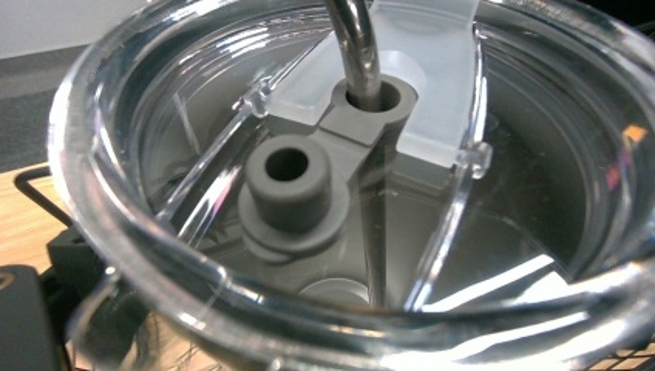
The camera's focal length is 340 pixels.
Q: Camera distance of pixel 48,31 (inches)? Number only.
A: 49.6
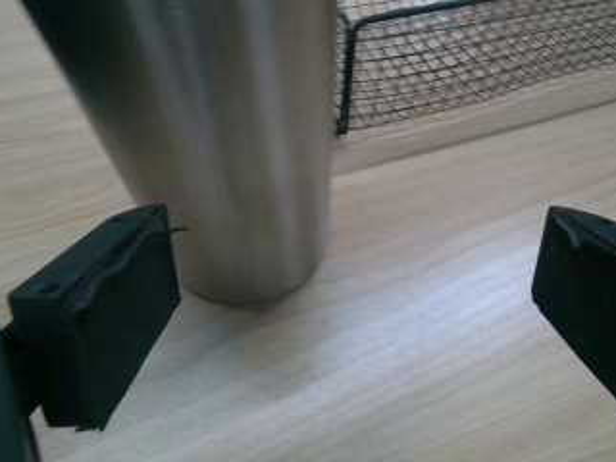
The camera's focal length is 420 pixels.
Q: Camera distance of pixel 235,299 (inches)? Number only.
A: 8.0
